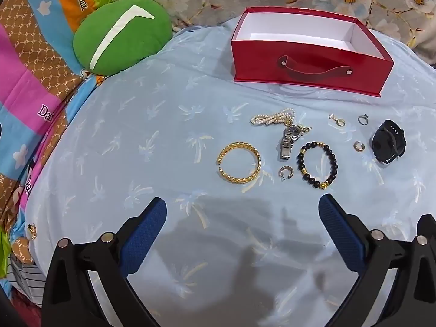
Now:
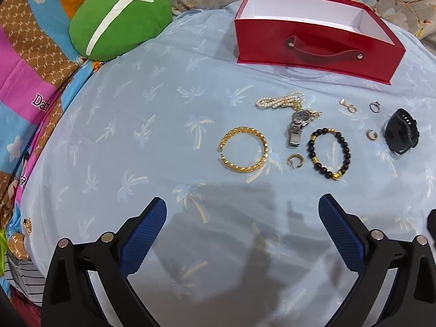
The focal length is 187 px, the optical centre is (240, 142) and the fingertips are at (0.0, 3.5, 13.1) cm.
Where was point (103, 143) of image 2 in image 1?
[108, 156]
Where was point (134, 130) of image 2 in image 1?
[139, 144]
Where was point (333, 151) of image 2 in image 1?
[321, 163]
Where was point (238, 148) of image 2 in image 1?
[234, 162]
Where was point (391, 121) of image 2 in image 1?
[378, 132]
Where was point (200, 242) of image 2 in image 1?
[200, 245]
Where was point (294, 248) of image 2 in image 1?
[285, 251]
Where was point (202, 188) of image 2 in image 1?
[203, 198]
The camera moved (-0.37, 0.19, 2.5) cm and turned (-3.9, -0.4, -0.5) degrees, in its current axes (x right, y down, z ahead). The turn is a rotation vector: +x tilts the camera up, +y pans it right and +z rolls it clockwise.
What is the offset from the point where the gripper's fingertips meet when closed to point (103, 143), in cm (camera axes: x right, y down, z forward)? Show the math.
Same point in image 1: (108, 156)
Lens distortion: too large to triangulate
Estimated depth ≈ 24.9 cm
Right of the camera ≈ -22.9 cm
Down from the camera ≈ 0.3 cm
Offset = (right, down, depth) - fingertips = (-22.9, 0.3, 24.9) - (0.0, 3.5, 13.1) = (-22.9, -3.2, 11.8) cm
Would closing now pinch that exact spot? no
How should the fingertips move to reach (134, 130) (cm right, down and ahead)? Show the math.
Same point in image 1: (139, 144)
Lens distortion: too large to triangulate
Estimated depth ≈ 25.8 cm
Right of the camera ≈ -16.6 cm
Down from the camera ≈ -1.8 cm
Offset = (right, down, depth) - fingertips = (-16.6, -1.8, 25.8) - (0.0, 3.5, 13.1) = (-16.6, -5.3, 12.7) cm
Would closing now pinch that exact spot? no
